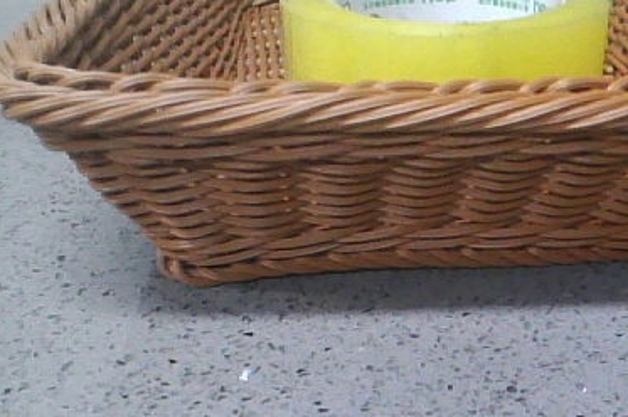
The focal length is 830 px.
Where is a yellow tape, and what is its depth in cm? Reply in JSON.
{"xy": [443, 29], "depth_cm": 23.9}
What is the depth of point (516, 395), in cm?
20.9
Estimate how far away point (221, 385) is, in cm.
21.2
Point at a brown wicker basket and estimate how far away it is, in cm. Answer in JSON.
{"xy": [443, 147], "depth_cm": 20.4}
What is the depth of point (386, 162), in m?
0.211
